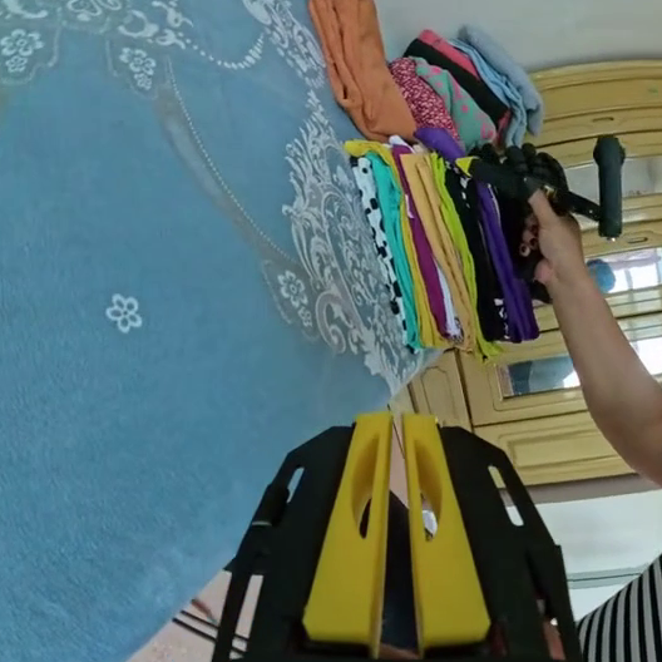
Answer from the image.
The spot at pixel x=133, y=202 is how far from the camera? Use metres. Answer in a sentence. The estimated depth of the spot at pixel x=133, y=202 from the camera is 0.231 m.
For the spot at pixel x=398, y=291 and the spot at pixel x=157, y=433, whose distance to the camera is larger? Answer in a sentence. From the camera's viewpoint, the farther of the spot at pixel x=398, y=291 and the spot at pixel x=157, y=433 is the spot at pixel x=398, y=291.
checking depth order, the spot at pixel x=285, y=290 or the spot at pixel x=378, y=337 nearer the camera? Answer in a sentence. In the comparison between the spot at pixel x=285, y=290 and the spot at pixel x=378, y=337, the closer to the camera is the spot at pixel x=285, y=290.
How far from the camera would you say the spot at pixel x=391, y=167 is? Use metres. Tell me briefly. The depth of the spot at pixel x=391, y=167 is 0.588 m.
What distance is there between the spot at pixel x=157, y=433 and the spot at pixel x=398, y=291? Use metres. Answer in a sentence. The segment joining the spot at pixel x=157, y=433 and the spot at pixel x=398, y=291 has a length of 0.462 m.
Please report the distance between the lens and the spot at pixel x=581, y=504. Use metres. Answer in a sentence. Judging by eye, the spot at pixel x=581, y=504 is 1.260 m from the camera.
